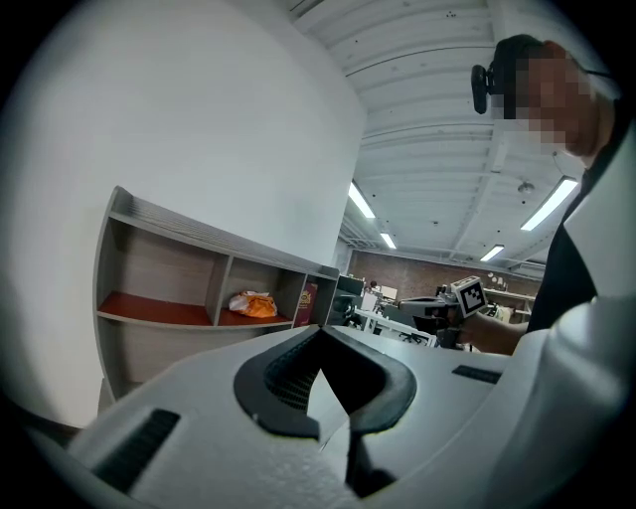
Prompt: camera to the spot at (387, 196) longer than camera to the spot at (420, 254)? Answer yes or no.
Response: No

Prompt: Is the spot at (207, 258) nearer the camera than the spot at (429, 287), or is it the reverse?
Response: That would be the spot at (207, 258).

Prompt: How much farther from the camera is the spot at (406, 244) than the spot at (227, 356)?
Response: By about 14.5 ft.

